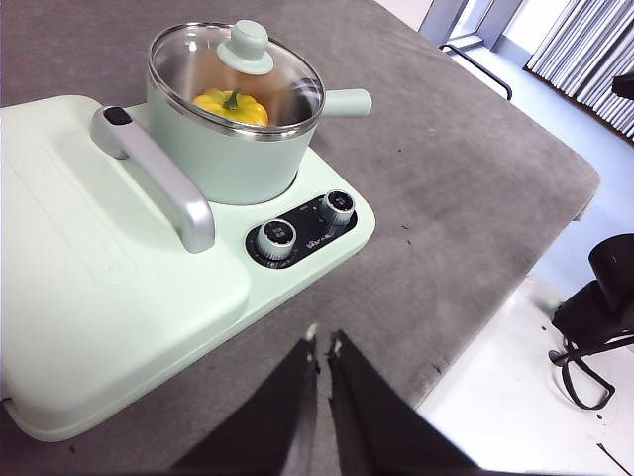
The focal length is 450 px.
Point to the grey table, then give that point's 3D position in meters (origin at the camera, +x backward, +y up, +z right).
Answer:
(456,188), at (-0.661, 0.073, 0.193)

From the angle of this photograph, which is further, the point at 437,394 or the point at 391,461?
the point at 437,394

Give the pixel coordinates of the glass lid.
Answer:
[238, 74]

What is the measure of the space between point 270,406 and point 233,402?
307mm

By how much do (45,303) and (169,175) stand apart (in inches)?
4.54

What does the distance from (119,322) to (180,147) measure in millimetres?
159

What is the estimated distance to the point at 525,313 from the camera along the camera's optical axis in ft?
1.76

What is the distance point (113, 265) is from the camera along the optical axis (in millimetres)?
308

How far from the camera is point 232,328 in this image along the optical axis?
350mm

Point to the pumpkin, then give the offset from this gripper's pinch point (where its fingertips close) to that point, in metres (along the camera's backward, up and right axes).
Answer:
(231, 105), offset (-0.305, 0.156, -0.089)

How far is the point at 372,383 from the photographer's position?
9.2 cm

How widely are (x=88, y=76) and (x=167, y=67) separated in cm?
22.6

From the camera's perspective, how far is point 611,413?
0.48m

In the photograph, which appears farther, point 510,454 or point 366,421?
point 510,454

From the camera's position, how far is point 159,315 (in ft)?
0.97

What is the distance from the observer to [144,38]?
0.64m

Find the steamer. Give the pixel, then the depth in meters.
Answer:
(223, 149), 0.366 meters

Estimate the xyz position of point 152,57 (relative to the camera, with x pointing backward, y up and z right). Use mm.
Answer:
(-373, 150, -142)

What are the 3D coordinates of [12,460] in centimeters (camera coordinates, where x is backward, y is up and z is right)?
(-29.5, -14.7, -20.6)

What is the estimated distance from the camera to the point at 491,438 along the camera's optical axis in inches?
16.51

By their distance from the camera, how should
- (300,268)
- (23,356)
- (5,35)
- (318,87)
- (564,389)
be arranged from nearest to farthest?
1. (23,356)
2. (300,268)
3. (318,87)
4. (564,389)
5. (5,35)
